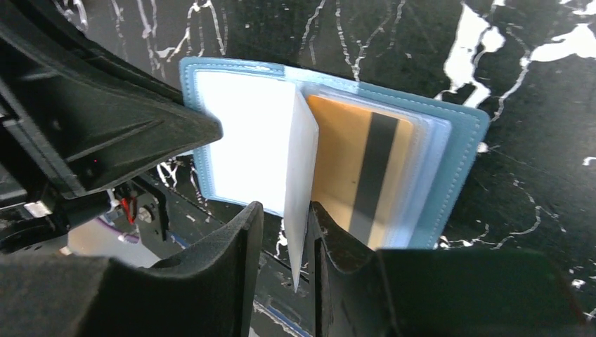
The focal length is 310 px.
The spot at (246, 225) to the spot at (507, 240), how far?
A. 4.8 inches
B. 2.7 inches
A
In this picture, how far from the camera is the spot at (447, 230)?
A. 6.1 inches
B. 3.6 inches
A
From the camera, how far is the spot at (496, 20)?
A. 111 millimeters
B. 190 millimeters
A
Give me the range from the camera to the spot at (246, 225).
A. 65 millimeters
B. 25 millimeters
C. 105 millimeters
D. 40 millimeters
C
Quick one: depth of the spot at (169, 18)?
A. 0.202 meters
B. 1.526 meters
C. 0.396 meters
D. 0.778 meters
A
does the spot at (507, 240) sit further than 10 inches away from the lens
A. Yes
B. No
B
